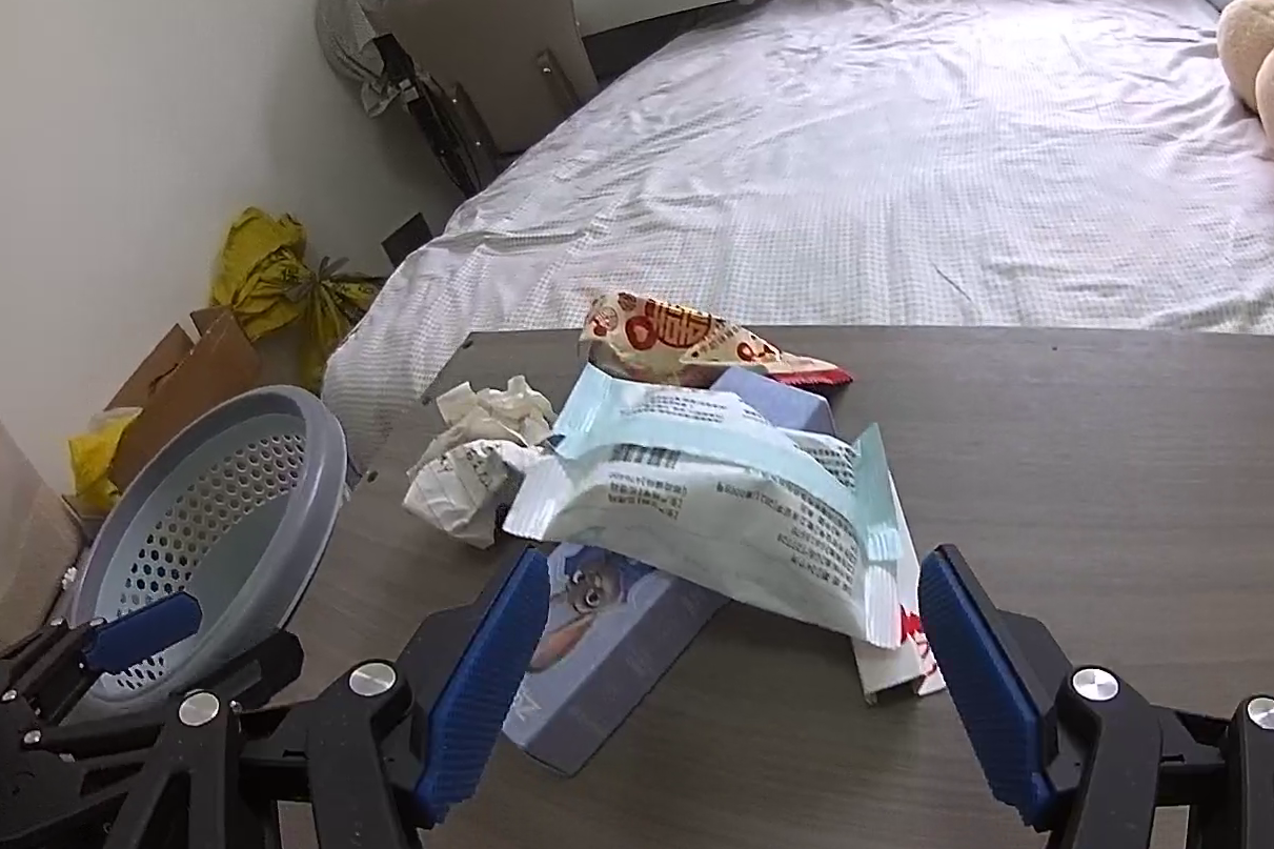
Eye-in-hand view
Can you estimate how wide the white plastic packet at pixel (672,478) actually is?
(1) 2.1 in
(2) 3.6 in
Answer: (1) 2.1 in
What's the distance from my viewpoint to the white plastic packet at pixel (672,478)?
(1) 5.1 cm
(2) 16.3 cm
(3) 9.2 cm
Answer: (2) 16.3 cm
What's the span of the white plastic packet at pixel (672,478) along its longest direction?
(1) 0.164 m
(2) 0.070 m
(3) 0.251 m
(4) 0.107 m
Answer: (4) 0.107 m
